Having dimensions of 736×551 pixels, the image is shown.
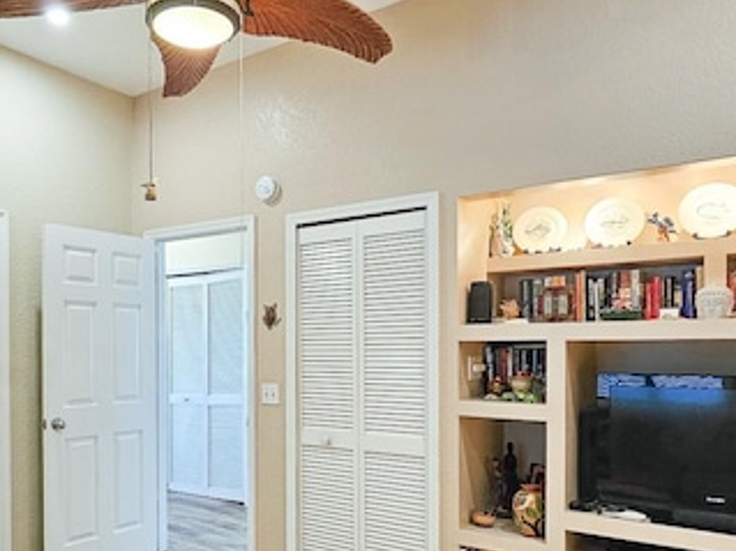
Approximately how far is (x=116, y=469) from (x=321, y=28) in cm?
297

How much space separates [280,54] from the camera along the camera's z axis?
380cm

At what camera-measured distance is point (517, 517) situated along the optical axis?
10.0 feet

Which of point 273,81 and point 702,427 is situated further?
point 273,81

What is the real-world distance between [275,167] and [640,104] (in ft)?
5.93

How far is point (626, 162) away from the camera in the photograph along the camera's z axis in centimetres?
293

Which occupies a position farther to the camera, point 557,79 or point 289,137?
point 289,137

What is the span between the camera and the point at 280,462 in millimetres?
3624

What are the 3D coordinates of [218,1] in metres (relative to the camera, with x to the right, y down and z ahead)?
(-0.39, -0.68, 1.68)

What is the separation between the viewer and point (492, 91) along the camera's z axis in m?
3.21

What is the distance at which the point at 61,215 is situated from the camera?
385 cm

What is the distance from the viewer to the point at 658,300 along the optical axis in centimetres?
294

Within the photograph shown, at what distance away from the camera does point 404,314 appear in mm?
3316

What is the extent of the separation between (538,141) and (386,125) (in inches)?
30.1

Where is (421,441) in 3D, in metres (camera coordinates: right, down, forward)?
(0.24, 0.83, 3.21)

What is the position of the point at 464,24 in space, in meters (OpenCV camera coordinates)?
(0.41, -1.15, 3.30)

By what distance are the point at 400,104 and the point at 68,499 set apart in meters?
2.88

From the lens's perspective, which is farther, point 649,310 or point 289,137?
point 289,137

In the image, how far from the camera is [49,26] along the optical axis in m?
3.40

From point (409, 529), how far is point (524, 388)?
2.96 ft

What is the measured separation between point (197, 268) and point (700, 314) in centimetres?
448
